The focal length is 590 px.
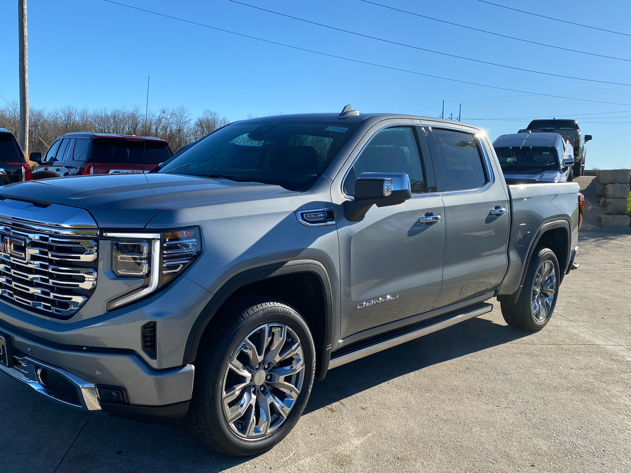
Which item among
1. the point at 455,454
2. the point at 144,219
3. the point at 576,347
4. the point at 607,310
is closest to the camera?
the point at 144,219

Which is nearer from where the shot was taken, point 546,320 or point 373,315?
point 373,315

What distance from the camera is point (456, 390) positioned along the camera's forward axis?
4469 mm

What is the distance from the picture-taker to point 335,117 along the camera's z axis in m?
4.33

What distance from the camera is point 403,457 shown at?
3412 mm

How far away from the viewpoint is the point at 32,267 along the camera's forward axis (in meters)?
2.95

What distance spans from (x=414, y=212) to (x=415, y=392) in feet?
4.42

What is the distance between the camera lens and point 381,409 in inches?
159

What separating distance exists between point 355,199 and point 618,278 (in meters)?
7.37

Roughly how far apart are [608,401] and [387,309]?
1848 mm

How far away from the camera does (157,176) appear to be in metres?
3.83

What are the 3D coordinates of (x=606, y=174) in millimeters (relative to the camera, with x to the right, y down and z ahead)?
(7915, -1688, 16482)

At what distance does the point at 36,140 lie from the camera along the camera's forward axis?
1573 inches

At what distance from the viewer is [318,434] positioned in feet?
11.9

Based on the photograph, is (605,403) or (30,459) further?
(605,403)

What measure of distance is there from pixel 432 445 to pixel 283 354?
43.1 inches

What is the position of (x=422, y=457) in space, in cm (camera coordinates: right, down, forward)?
(62, 128, 341)

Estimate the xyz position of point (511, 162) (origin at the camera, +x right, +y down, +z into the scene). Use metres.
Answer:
(4.74, -1.80, 14.55)

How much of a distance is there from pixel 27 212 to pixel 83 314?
642 millimetres

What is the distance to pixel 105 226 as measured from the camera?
2.75m

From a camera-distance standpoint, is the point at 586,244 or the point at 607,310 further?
the point at 586,244

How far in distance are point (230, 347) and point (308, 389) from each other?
723mm

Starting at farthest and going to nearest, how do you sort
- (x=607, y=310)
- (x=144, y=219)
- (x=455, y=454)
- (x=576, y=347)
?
(x=607, y=310), (x=576, y=347), (x=455, y=454), (x=144, y=219)
